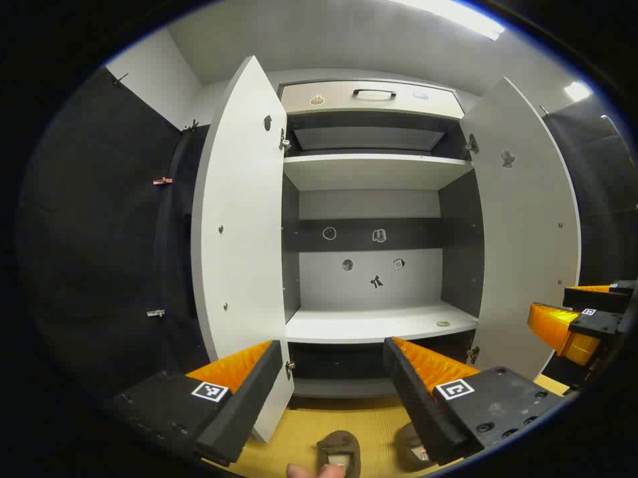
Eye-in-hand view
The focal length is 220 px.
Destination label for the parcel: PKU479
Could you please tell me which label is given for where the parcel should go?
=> The parcel should go to PKU479.
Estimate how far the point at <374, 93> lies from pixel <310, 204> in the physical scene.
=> I'd say 468 millimeters.
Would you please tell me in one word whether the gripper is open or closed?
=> Open
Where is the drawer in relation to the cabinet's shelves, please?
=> Above the shelves
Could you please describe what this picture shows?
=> A wide-angle view shows a white cabinet with both doors open, nearly empty shelves with small stickers on the back, a closed drawer at the top, and black and orange gripper parts in the foreground.
